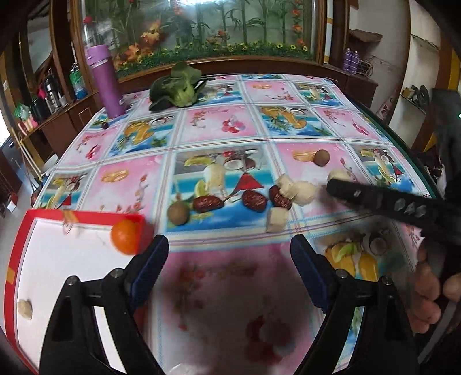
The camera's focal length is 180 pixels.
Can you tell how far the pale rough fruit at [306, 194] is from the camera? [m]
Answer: 0.173 m
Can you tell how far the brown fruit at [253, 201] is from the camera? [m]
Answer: 0.176 m
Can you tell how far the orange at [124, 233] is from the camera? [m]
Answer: 0.132 m
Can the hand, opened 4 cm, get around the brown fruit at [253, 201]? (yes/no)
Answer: yes
